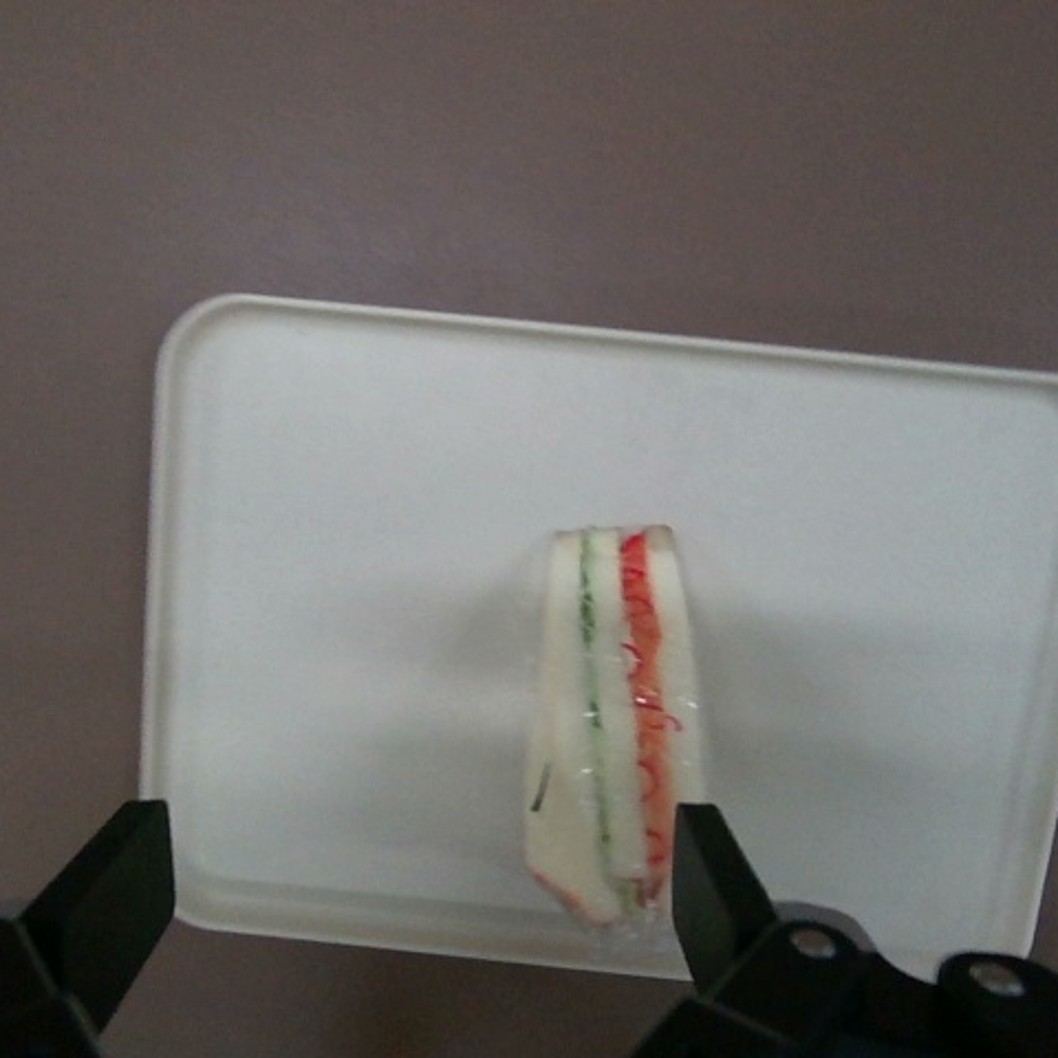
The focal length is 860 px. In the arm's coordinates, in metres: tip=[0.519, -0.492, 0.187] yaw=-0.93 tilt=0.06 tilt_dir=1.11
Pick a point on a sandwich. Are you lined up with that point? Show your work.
Sandwich: at (618, 719)
Where the gripper would land: (474, 618)
Gap right in the image ~ 0.053 m
Gap up in the image ~ -0.029 m
Image right, in the arm's axes = (cos(yaw), sin(yaw)) = (cos(-0.93), sin(-0.93)) = (0.598, -0.802)
Image up, in the arm's axes = (-sin(yaw), cos(yaw)) = (0.802, 0.598)
Move = gap right * image right + gap up * image up = 0.053 * (0.598, -0.802) + (-0.029) * (0.802, 0.598) = (0.008, -0.060) m
Goal = tip + move = (0.519, -0.492) + (0.008, -0.060) = (0.527, -0.552) m
Distance to move = sqrt(0.008**2 + (-0.060)**2) = 0.061 m
Lined up (within 0.02 m)? 0.061 >= 0.02, so no
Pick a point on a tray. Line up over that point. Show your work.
Tray: at (331, 574)
Where the gripper would land: (474, 618)
Gap right in the image ~ -0.059 m
Gap up in the image ~ 0.020 m
Image right, in the arm's axes = (cos(yaw), sin(yaw)) = (cos(-0.93), sin(-0.93)) = (0.598, -0.802)
Image up, in the arm's axes = (-sin(yaw), cos(yaw)) = (0.802, 0.598)
Move = gap right * image right + gap up * image up = -0.059 * (0.598, -0.802) + 0.020 * (0.802, 0.598) = (-0.019, 0.059) m
Goal = tip + move = (0.519, -0.492) + (-0.019, 0.059) = (0.500, -0.433) m
Distance to move = sqrt((-0.019)**2 + 0.059**2) = 0.062 m
Lined up before the move (within 0.02 m)? 0.062 >= 0.02, so no
